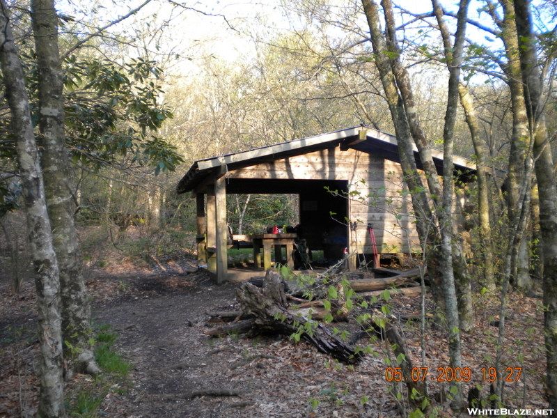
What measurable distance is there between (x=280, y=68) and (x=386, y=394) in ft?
55.4

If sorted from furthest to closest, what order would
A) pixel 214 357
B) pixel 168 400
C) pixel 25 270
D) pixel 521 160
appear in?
pixel 25 270, pixel 521 160, pixel 214 357, pixel 168 400

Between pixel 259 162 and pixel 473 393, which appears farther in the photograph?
pixel 259 162

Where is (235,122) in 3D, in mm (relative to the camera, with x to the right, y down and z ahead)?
(-2056, -4129, 19656)

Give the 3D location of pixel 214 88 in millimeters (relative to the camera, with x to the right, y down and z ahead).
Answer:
(-3242, -6081, 20609)

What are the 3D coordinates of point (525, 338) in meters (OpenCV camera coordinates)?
(3.74, 1.97, 6.20)

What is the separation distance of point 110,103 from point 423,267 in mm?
4996

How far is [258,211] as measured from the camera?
20.1m

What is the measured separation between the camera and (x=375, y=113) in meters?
17.9

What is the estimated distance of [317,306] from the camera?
6566 mm

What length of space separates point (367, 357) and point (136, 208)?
12133 millimetres

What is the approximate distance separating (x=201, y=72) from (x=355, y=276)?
15217 mm

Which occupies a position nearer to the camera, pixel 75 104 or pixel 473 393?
pixel 473 393

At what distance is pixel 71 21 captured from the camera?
216 inches

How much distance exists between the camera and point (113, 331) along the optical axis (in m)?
6.77

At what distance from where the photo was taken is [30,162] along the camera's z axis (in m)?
3.33

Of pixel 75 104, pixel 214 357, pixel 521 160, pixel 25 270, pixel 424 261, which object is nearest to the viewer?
pixel 424 261

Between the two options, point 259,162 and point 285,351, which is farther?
point 259,162

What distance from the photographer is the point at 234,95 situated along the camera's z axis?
20.0 m

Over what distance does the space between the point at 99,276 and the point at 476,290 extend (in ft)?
32.4

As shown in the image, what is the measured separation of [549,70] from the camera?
13.6 feet

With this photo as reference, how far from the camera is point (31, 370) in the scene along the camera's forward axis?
16.2ft

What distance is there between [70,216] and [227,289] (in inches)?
213
